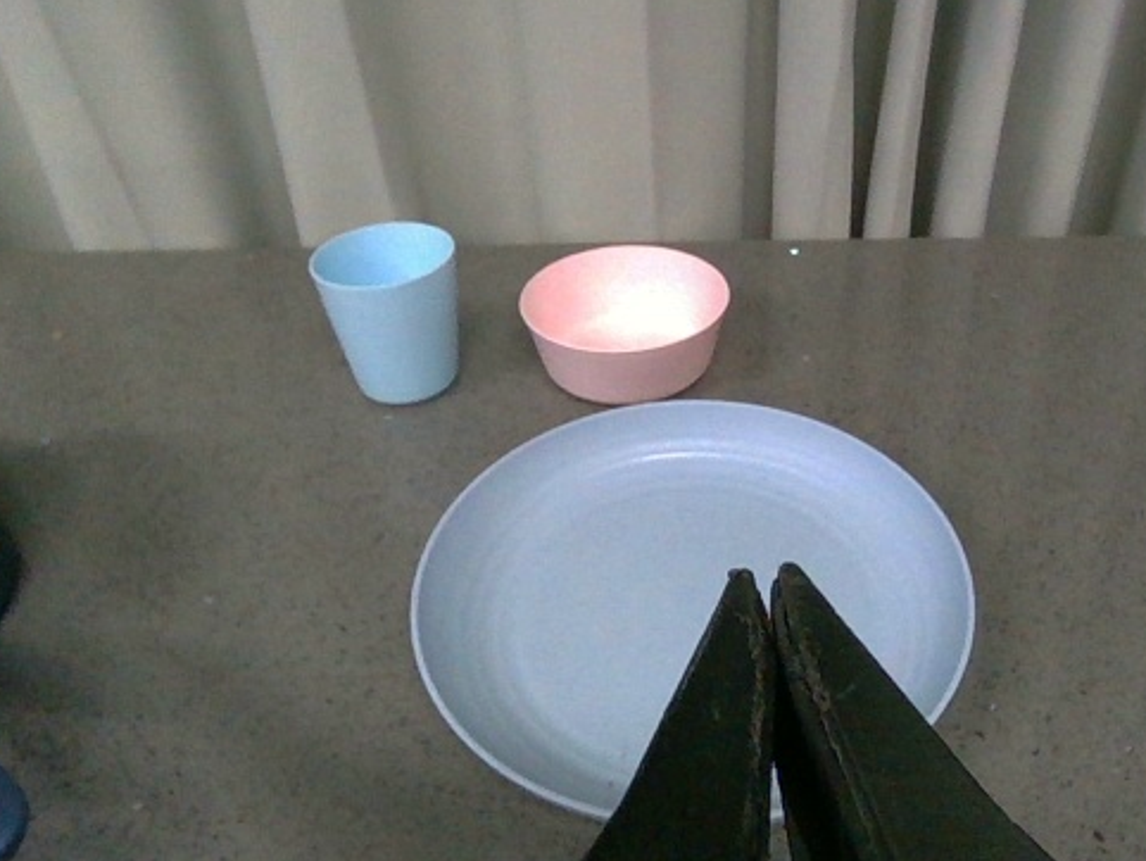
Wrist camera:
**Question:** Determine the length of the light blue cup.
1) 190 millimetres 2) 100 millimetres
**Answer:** 2

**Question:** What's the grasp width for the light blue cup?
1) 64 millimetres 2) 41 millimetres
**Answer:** 1

